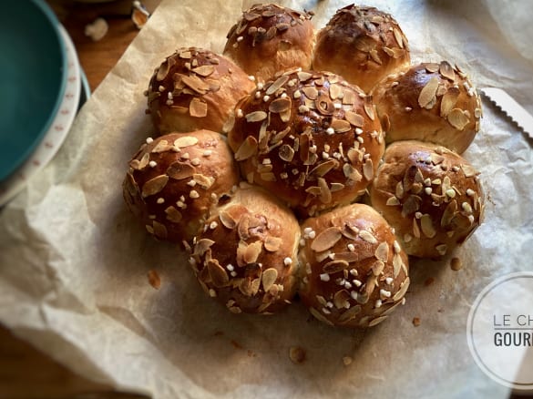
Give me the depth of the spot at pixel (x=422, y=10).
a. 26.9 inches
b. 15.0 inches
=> a
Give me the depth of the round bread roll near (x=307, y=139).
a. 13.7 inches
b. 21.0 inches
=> b
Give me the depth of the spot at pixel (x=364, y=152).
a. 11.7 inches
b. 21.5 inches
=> b
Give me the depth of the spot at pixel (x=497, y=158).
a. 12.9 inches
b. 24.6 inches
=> b
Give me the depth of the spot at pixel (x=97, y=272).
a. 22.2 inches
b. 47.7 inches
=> a
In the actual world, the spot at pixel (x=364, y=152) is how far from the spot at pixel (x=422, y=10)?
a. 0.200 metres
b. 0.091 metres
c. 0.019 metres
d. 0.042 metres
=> a
